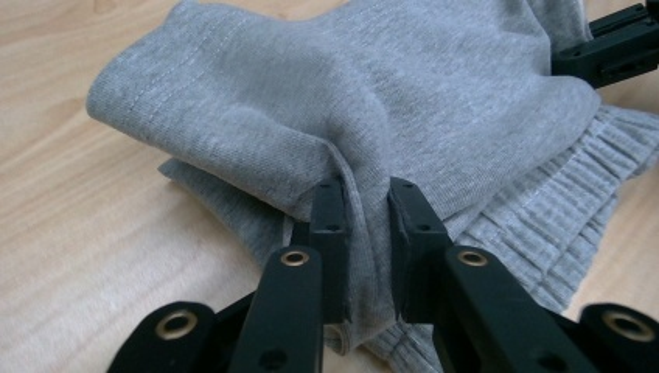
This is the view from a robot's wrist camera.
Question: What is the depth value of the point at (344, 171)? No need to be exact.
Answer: 10 centimeters

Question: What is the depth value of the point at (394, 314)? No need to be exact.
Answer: 9 centimeters

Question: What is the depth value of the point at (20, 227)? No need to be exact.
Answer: 12 centimeters

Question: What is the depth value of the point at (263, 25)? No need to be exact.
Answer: 12 centimeters

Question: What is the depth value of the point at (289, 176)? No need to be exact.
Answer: 10 centimeters

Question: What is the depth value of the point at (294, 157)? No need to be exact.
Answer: 10 centimeters

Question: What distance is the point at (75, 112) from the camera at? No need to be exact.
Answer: 15 centimeters

